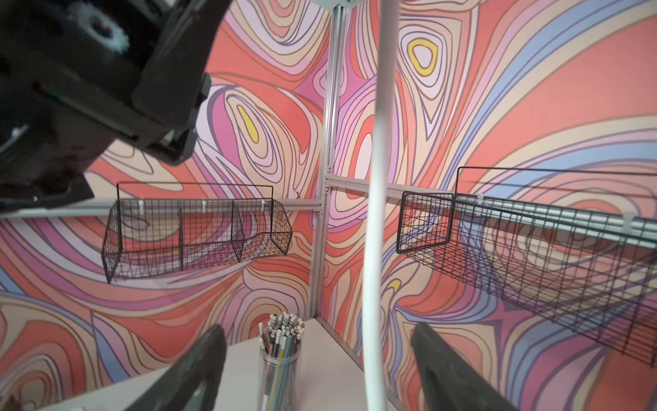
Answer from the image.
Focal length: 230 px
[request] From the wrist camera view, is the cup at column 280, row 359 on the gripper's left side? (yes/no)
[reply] Yes.
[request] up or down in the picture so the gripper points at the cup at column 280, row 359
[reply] Down.
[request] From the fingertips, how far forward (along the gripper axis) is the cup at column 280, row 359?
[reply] ~199 mm.
